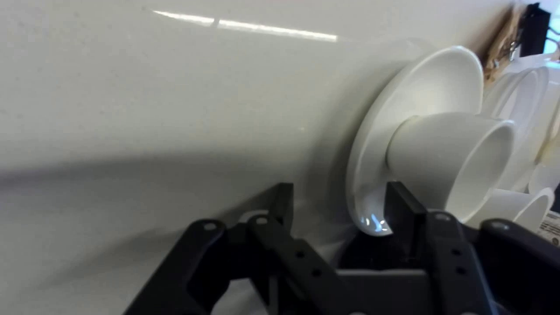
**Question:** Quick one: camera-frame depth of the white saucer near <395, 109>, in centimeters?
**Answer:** about 17.7 cm

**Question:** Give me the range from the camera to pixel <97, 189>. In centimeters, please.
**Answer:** about 11.0 cm

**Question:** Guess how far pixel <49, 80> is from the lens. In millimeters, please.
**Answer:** about 90 mm

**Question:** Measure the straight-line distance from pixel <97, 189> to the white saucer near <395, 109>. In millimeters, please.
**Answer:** about 147 mm

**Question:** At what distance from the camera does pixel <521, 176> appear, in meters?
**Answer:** about 0.422 m

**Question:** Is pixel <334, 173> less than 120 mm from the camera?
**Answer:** no

